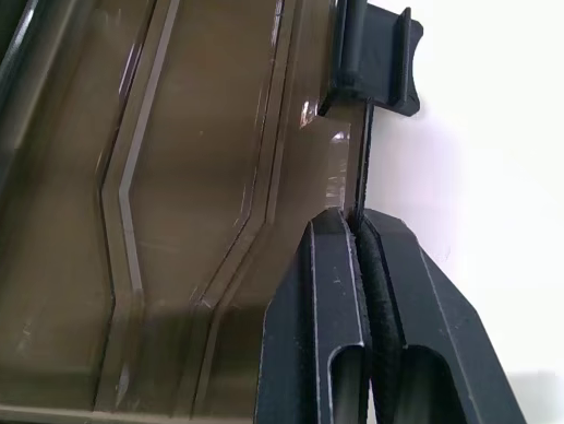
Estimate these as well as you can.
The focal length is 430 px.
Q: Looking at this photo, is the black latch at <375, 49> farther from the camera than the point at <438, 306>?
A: Yep
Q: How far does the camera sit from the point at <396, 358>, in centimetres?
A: Around 6.1 centimetres
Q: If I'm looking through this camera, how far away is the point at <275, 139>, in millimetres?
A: Around 119 millimetres
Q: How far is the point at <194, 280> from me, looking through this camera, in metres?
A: Around 0.104 metres
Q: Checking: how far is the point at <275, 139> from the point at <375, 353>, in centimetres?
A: Around 7.0 centimetres
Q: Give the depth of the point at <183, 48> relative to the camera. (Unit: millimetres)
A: Around 125 millimetres
